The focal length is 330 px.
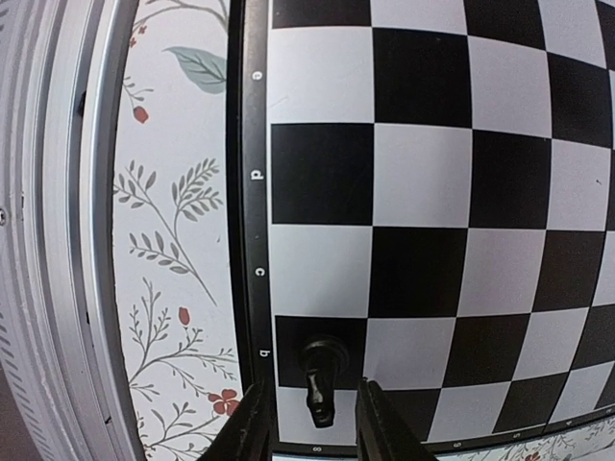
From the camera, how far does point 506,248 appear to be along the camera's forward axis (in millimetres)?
96

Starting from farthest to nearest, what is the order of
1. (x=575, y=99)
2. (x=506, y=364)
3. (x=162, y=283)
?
(x=162, y=283) > (x=506, y=364) > (x=575, y=99)

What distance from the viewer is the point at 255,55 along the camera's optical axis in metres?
0.093

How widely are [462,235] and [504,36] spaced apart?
0.070 metres

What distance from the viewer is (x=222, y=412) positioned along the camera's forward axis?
0.141 m

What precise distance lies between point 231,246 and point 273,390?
0.192 feet

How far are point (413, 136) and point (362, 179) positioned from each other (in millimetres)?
20

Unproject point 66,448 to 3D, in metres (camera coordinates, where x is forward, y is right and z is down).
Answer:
(0.170, -0.195, 0.177)

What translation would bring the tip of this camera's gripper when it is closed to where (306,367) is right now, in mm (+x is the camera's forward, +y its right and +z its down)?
(9, -2, -6)

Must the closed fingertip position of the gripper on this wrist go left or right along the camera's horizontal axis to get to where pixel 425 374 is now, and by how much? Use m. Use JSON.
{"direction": "right", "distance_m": 0.042}

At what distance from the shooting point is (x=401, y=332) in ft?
0.347

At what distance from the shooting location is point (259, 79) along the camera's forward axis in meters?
0.094

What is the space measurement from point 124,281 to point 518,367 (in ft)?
0.567

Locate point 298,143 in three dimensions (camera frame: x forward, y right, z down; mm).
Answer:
(97, -3, -26)

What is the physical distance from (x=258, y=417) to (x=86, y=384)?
146mm

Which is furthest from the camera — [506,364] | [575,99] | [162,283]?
[162,283]

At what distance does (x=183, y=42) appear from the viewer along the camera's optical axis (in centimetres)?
11.0

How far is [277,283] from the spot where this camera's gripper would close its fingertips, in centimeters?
3.8

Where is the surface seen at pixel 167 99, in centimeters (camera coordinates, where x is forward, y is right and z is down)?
(11.5, -5.6, -5.1)

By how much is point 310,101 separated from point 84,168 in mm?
107

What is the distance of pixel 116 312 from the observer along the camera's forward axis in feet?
0.450

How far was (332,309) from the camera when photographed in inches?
4.20

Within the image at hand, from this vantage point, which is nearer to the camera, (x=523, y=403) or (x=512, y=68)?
(x=512, y=68)

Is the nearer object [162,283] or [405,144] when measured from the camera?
[405,144]

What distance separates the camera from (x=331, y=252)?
103 millimetres

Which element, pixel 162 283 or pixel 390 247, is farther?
pixel 162 283

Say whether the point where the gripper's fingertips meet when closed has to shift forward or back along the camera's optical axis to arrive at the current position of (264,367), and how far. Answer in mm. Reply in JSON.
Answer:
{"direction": "forward", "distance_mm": 21}
